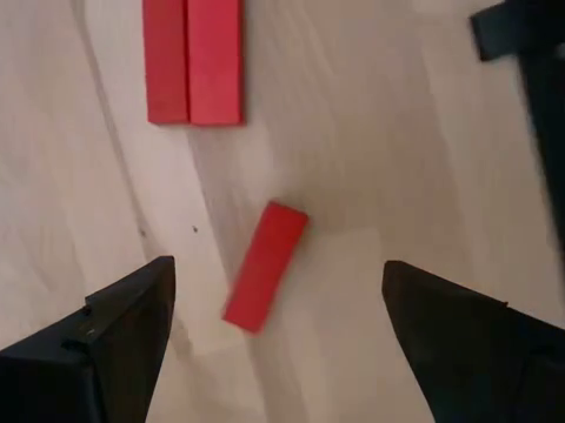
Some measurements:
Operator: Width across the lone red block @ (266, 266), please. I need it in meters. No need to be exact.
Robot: 0.03 metres.
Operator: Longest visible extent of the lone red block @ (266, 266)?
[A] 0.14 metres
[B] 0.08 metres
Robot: [B]
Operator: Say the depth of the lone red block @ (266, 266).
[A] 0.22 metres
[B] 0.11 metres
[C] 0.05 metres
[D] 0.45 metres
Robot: [A]
